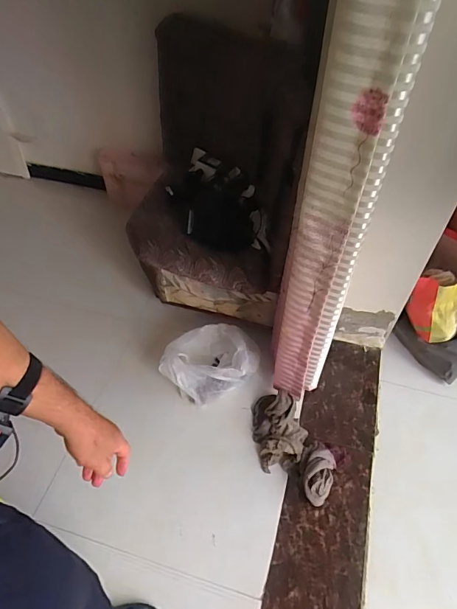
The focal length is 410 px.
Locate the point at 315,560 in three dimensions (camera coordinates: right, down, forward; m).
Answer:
(0.258, 0.758, 1.221)

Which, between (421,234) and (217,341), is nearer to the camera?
(421,234)

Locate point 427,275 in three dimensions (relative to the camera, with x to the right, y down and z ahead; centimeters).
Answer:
(69.3, -10.1, 143.6)

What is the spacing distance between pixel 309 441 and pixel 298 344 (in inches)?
15.20

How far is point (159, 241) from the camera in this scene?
152.0 cm

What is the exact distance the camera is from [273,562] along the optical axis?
121.9 centimetres

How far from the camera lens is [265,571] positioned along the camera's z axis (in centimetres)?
120.3

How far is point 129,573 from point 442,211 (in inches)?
54.19

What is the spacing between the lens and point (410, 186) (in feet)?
3.666

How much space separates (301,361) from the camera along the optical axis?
4.359 feet

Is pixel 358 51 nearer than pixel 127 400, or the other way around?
pixel 358 51

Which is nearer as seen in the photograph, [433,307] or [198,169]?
[433,307]

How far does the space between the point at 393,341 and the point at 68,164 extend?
181.9 centimetres

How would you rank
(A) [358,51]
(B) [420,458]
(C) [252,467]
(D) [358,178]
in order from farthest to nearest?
(B) [420,458]
(C) [252,467]
(D) [358,178]
(A) [358,51]

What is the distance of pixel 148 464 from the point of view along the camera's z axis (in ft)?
4.701

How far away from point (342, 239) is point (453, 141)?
39.6cm

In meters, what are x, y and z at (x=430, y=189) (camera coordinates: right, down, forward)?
(0.553, -0.316, 1.132)

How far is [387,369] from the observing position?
1637 millimetres

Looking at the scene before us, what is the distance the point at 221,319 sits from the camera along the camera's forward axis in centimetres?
166.0

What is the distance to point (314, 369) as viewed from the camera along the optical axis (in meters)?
1.383

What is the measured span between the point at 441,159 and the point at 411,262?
1.286ft

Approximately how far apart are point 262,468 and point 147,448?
0.410m

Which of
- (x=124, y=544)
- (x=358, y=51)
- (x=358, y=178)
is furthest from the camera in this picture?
(x=124, y=544)
